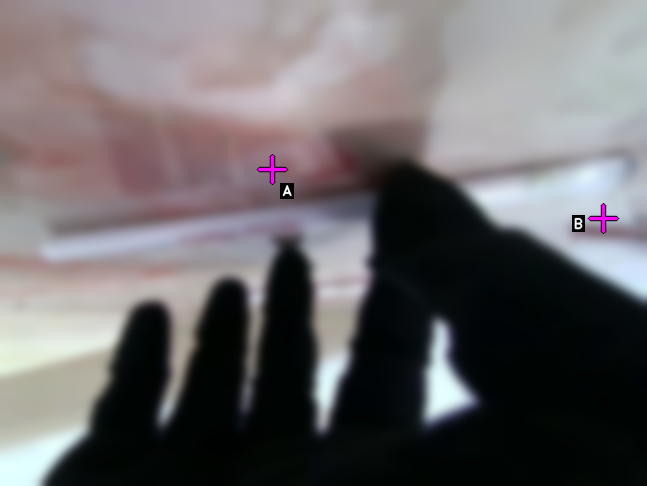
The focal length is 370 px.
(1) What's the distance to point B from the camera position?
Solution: 18.4 cm
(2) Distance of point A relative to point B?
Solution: 17.1 cm
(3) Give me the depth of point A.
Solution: 8.4 cm
